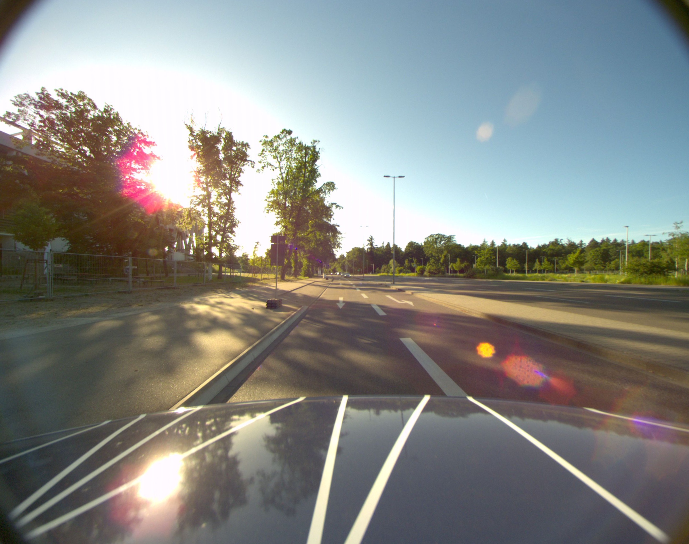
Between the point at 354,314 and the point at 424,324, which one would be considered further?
the point at 354,314

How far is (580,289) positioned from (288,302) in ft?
69.5

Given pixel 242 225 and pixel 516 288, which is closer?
pixel 516 288

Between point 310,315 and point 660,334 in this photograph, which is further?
point 310,315

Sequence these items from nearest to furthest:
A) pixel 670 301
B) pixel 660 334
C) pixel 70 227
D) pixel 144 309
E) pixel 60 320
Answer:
pixel 660 334 → pixel 60 320 → pixel 144 309 → pixel 670 301 → pixel 70 227

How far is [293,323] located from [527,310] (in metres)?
8.19

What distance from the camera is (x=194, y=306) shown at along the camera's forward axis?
10.6 metres

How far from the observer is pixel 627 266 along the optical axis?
865 inches

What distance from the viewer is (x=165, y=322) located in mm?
7314

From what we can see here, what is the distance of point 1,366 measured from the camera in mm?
3867

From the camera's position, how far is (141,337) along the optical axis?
18.5ft

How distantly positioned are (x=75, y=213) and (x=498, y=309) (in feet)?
121

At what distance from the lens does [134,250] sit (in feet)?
105

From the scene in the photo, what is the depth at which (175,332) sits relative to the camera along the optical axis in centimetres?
616

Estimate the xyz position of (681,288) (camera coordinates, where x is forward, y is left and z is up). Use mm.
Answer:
(16518, -22892, -960)

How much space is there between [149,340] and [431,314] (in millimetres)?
8419

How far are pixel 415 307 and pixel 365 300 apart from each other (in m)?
3.81

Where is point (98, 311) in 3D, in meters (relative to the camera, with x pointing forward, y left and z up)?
(8.61, 8.81, -1.33)

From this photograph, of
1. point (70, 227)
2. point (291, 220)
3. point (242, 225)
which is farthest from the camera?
point (291, 220)

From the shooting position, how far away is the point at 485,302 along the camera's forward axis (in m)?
10.8

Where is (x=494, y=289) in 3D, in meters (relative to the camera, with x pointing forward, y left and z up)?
(19.02, -11.64, -1.17)

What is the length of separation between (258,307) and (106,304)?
20.3ft

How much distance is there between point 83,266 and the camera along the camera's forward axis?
22.7 metres
